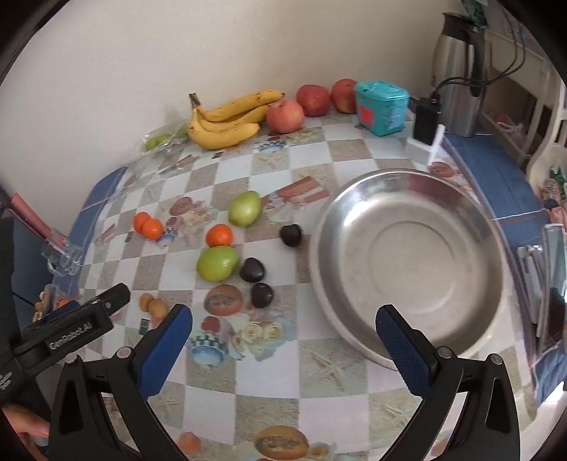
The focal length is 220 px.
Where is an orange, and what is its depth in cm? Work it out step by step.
Pixel: (219, 235)
Endpoints: (205, 236), (232, 233)
Apparent size = √((232 - 205)² + (236 - 233)²) = 27 px
Real size ≈ 3.4 cm
Distance = focal length · real size / apparent size = 220 · 3.4 / 27 = 27.7 cm
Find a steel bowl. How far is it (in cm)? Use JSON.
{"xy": [402, 239], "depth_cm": 22.4}
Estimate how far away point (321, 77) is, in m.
0.382
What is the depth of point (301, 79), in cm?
39.1
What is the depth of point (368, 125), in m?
0.325
